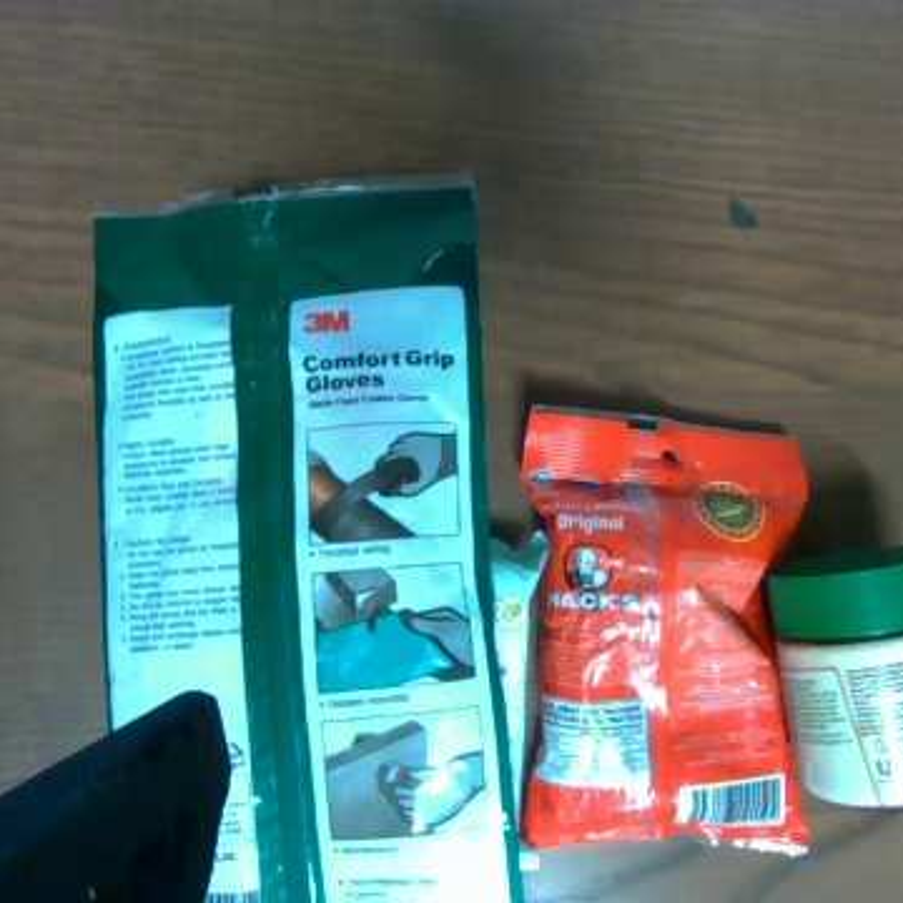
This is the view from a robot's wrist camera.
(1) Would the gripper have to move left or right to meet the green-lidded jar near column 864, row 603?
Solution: Right
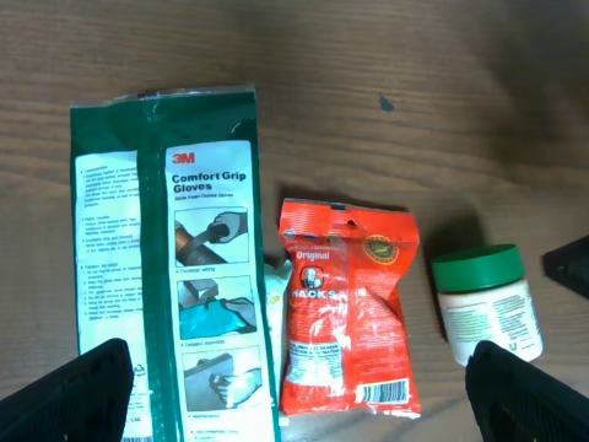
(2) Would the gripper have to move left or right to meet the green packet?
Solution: Left
